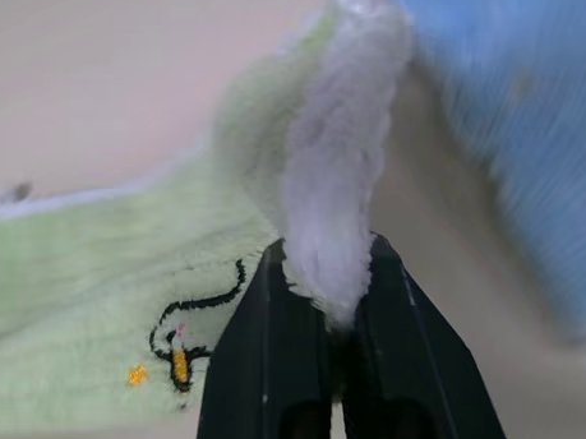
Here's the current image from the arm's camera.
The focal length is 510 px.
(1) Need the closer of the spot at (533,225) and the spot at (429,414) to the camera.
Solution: The spot at (429,414)
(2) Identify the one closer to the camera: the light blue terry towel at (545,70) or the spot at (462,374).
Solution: The spot at (462,374)
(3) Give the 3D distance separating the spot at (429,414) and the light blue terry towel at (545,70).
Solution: 0.127 m
